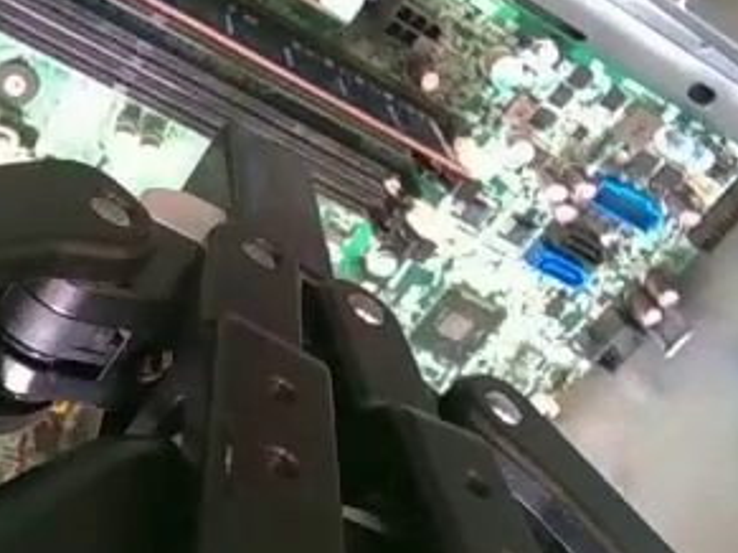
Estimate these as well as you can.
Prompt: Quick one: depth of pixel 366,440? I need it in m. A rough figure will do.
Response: 0.10 meters

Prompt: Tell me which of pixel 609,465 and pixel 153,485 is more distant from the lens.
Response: pixel 609,465

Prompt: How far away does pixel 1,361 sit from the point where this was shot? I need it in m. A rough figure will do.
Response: 0.10 meters

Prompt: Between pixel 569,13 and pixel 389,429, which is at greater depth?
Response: pixel 569,13

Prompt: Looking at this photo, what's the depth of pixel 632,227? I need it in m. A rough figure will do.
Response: 0.30 meters

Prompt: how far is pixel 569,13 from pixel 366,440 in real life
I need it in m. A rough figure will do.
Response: 0.20 meters

